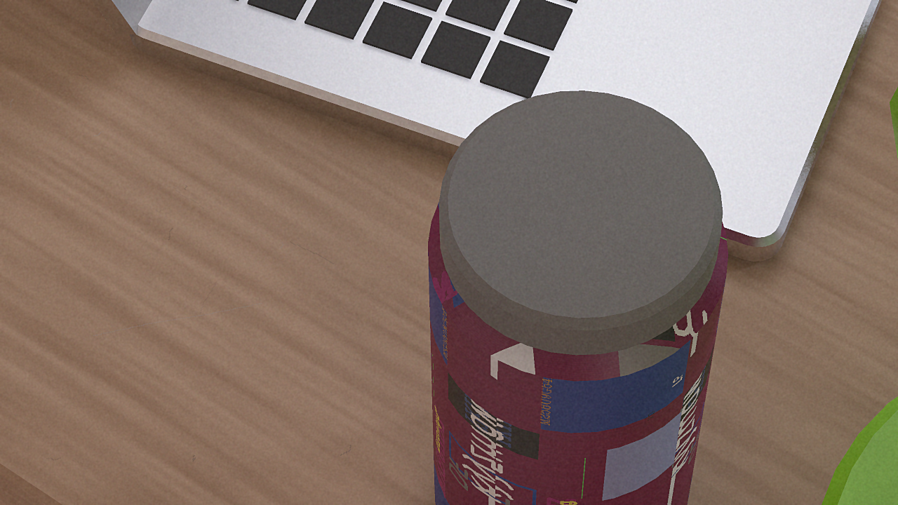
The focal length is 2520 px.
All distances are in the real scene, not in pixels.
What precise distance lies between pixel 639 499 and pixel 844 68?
18.6cm

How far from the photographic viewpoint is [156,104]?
29.89 inches

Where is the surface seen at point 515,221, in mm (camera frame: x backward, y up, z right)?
(-559, 7, 15)

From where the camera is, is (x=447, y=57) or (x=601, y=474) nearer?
(x=601, y=474)

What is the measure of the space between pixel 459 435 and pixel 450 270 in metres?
0.065

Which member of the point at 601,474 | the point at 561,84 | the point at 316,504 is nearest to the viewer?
the point at 601,474

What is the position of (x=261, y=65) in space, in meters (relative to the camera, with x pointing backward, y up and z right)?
(-0.752, 0.056, -0.056)

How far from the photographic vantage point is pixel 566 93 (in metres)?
0.577

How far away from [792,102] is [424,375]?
0.452ft

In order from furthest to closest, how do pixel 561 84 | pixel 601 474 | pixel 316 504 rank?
1. pixel 561 84
2. pixel 316 504
3. pixel 601 474

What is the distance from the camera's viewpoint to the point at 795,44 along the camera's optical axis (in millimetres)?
754

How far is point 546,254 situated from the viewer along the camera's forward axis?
0.554 m

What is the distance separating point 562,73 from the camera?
74.9 cm

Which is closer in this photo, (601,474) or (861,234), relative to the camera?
(601,474)

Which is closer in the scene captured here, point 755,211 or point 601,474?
point 601,474

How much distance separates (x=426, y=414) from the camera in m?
0.704

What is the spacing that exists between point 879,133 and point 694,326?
0.675 ft

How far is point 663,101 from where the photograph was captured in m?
0.744

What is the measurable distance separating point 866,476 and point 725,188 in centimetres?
11.0

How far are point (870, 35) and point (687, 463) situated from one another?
0.631 feet

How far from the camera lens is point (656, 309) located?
0.549 meters

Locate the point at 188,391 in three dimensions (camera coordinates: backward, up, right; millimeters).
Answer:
(-708, -39, -73)

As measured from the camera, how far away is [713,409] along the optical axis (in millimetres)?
704
